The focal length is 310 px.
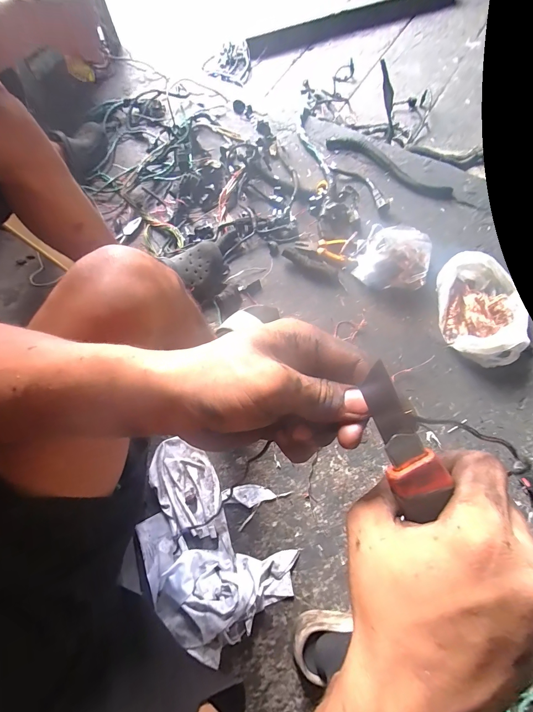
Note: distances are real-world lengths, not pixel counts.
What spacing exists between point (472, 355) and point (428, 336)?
98 millimetres

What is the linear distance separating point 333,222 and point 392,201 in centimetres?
17.6

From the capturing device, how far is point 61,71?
99.0 centimetres

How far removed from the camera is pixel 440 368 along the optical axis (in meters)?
0.716

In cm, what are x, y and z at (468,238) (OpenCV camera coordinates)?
(52.0, -30.2, 80.7)

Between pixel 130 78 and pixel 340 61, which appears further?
pixel 340 61

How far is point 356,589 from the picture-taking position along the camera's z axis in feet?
0.529

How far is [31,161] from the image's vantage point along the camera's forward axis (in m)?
0.410

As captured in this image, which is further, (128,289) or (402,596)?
(128,289)

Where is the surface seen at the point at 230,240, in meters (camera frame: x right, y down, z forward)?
(-0.098, -0.312, 0.848)

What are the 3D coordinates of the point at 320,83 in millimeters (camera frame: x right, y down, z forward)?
(242, -1210, 1394)

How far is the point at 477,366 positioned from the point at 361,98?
129.1 centimetres

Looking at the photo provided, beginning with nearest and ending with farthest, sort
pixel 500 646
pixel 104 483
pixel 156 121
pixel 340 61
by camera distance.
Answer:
pixel 500 646 → pixel 104 483 → pixel 156 121 → pixel 340 61

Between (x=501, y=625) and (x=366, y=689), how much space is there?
0.064 metres

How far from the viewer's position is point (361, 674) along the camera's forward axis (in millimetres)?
143

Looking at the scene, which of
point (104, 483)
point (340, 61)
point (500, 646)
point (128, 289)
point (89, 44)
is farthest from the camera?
point (340, 61)

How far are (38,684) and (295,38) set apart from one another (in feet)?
7.154

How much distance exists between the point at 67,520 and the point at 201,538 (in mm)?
368

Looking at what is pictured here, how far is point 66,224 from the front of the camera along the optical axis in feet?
1.635

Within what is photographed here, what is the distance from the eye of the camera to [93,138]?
919mm

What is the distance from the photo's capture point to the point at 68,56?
0.461 meters

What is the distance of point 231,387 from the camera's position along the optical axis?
0.158 m

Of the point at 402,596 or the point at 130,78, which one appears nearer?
the point at 402,596
